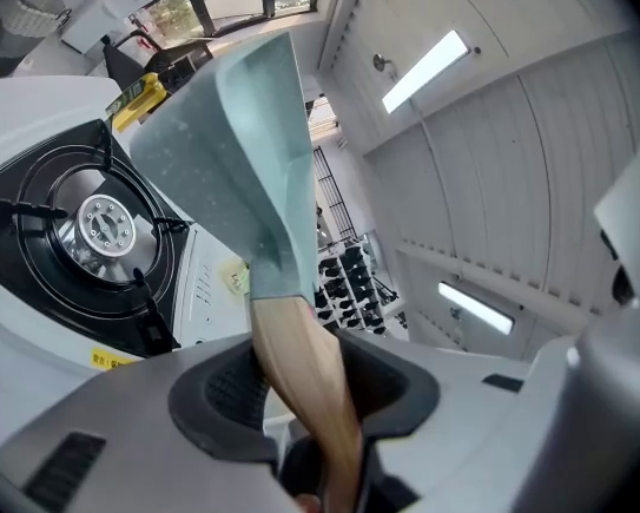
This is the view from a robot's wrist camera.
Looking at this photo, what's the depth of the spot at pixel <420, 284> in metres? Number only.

3.66

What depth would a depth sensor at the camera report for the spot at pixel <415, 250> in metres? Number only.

3.14

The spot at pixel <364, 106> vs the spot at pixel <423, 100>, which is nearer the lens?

spot at pixel <423, 100>

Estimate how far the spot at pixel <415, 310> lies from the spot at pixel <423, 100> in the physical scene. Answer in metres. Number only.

4.32

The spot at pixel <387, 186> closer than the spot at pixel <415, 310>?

yep

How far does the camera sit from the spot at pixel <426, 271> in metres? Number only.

3.24

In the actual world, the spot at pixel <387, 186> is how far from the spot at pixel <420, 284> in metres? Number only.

2.19

